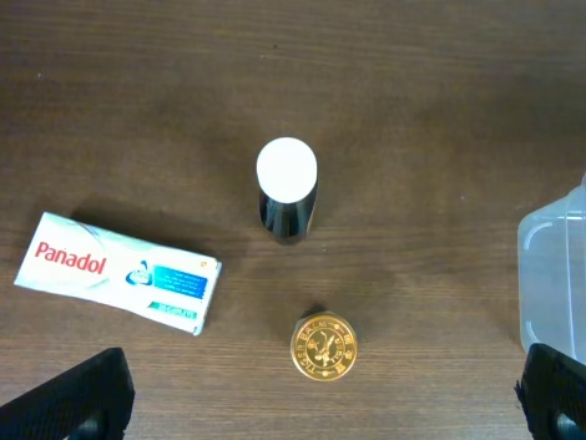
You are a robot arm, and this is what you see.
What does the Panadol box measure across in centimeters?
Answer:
Roughly 4.5 cm.
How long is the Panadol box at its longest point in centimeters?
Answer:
Roughly 12.2 cm.
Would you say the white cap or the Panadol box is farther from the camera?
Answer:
The Panadol box.
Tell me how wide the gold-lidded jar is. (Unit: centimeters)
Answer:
Roughly 4.0 cm.
